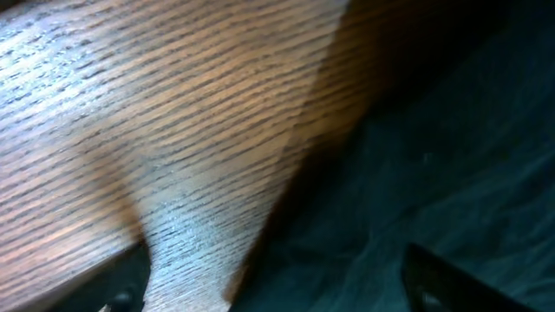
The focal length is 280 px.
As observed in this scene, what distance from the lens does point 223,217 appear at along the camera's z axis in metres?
0.099

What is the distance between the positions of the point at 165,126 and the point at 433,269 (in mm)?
84

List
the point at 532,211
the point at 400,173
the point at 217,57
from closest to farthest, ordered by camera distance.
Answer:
the point at 217,57
the point at 400,173
the point at 532,211

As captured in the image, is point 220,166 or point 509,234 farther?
point 509,234

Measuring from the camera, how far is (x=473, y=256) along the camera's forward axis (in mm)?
133

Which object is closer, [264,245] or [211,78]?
[211,78]

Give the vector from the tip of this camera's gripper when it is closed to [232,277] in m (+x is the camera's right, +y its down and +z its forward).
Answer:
(-0.017, 0.015, 0.018)

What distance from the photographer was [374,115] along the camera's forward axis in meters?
0.093

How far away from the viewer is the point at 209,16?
0.070m

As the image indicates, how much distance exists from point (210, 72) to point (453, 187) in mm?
101

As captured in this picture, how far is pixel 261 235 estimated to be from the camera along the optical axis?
0.350 feet

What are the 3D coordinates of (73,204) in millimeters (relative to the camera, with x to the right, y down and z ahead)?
(-62, 15, 84)

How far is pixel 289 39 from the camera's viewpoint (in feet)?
0.254

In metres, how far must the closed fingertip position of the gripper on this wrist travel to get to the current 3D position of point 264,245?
0.015

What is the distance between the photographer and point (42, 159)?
0.251 ft

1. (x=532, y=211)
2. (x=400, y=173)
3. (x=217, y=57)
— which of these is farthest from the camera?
(x=532, y=211)

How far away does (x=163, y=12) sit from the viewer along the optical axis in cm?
6.8

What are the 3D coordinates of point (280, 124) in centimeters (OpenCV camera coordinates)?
(0.1, -1.0, 8.8)

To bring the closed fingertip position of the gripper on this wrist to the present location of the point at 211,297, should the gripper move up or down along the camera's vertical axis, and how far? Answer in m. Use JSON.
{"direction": "down", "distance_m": 0.025}

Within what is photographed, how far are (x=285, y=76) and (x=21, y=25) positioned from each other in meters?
0.063

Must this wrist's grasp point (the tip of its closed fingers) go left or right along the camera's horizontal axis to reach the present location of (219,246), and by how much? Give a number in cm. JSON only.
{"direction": "left", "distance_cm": 2.1}

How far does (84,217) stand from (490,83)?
0.451ft

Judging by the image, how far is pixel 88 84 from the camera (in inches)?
2.79

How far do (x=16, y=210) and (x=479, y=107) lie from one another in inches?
5.86

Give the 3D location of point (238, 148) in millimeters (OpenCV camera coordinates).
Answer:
(-12, -3, 89)

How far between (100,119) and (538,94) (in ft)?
0.465
